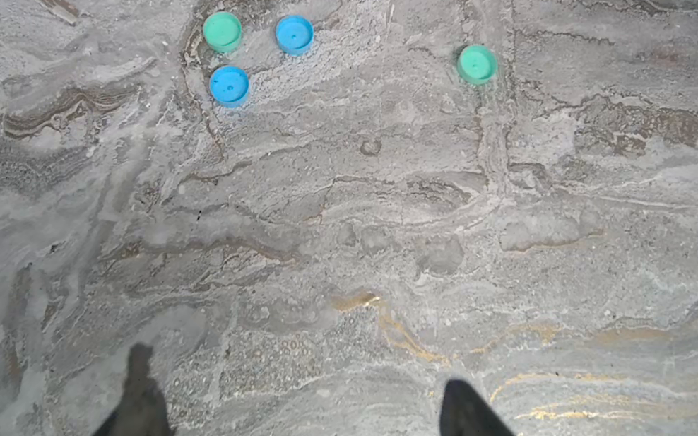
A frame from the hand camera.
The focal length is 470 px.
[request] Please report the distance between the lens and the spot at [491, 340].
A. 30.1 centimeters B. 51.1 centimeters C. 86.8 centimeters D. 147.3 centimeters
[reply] A
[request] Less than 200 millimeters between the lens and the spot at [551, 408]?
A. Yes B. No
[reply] B
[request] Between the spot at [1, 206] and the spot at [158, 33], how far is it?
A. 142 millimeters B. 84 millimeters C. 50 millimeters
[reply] A
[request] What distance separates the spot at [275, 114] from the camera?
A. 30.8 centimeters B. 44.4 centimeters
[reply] A
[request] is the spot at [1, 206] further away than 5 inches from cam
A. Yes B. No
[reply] A
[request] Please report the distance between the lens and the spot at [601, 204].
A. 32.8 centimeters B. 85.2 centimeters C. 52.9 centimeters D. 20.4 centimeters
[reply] A
